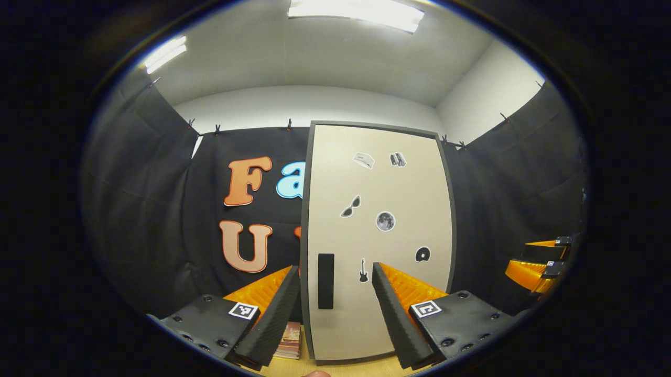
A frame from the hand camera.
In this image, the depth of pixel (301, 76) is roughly 1780 millimeters.
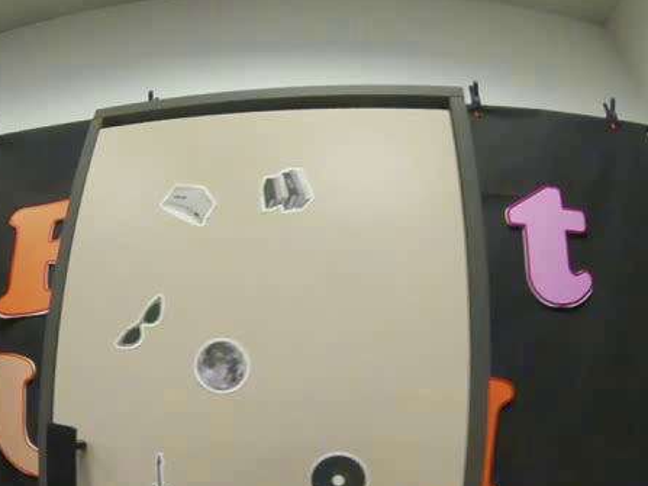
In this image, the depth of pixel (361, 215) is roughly 412 millimeters.
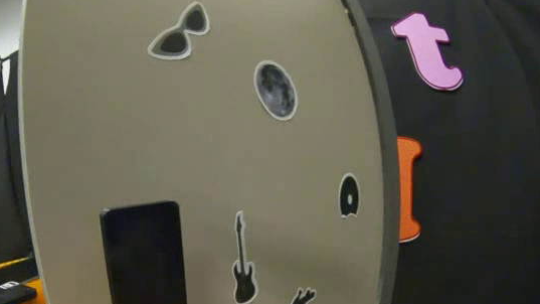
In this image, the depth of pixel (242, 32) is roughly 185 millimeters.
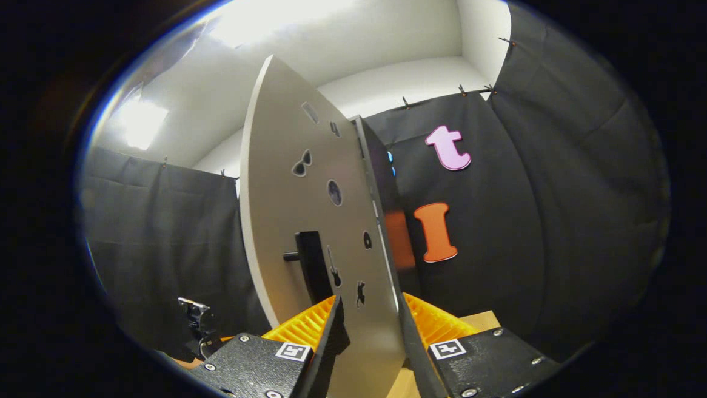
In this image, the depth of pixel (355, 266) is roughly 312 millimeters.
